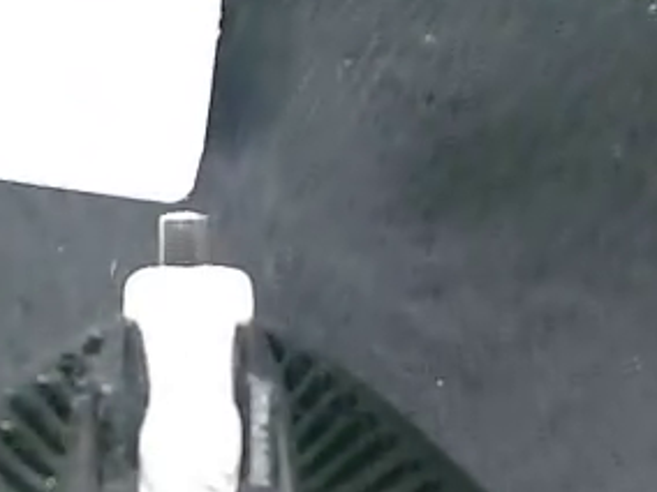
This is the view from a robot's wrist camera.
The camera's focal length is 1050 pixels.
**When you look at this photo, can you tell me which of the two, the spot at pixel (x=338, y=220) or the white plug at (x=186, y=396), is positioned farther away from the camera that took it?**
The spot at pixel (x=338, y=220).

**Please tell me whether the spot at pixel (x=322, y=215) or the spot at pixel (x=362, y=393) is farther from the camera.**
The spot at pixel (x=322, y=215).

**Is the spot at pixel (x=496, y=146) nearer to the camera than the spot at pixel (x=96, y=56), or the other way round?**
The spot at pixel (x=96, y=56).

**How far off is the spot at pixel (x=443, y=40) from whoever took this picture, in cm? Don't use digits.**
Sixteen centimetres.

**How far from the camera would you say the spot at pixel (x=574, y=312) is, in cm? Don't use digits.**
Eighteen centimetres.

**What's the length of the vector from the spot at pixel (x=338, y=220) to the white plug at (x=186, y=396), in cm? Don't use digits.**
Six centimetres.

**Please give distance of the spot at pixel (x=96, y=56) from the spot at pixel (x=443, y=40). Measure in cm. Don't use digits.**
Five centimetres.

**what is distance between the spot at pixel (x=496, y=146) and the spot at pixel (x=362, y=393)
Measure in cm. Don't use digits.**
Six centimetres.

